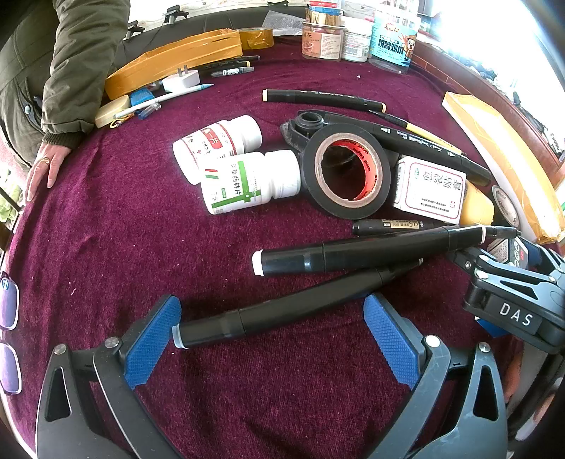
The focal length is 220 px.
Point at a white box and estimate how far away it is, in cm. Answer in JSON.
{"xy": [429, 189], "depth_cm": 10.5}
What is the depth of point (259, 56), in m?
0.299
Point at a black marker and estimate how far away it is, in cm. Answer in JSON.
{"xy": [297, 311], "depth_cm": 9.6}
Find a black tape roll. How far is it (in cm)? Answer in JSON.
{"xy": [348, 171], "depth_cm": 15.3}
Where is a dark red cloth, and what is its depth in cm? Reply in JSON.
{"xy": [106, 247], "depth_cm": 12.7}
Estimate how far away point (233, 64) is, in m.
0.272
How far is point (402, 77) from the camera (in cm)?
30.7
